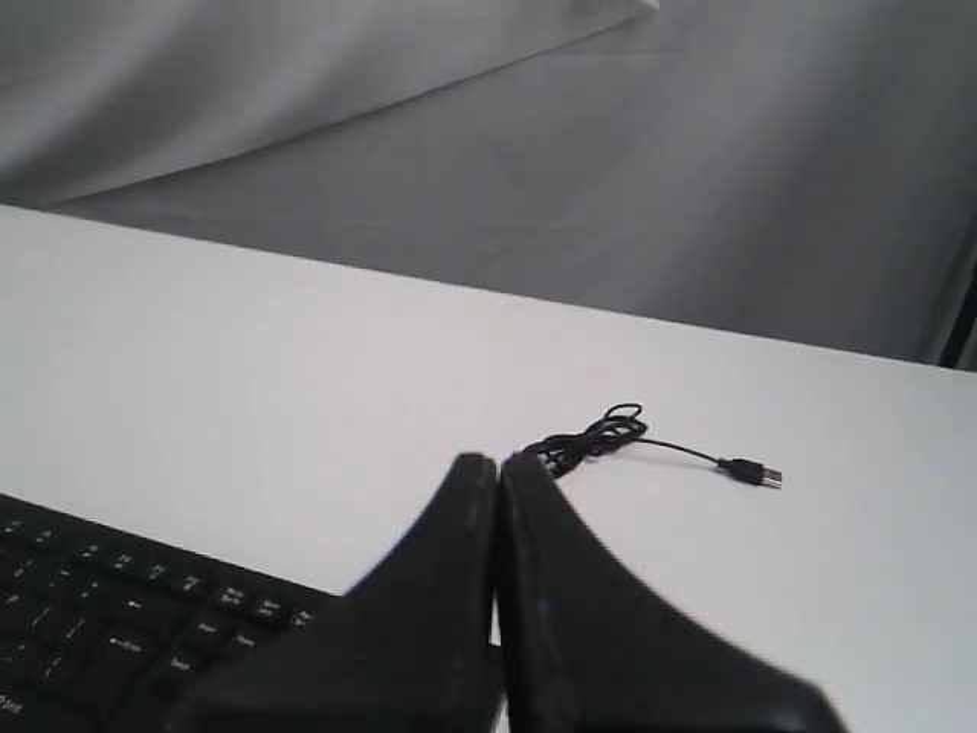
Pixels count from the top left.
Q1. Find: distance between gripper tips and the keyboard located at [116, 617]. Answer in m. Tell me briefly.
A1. About 0.294 m straight-line.

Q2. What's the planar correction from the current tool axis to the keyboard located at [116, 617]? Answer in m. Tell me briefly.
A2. Move 0.166 m to the left and 0.165 m down.

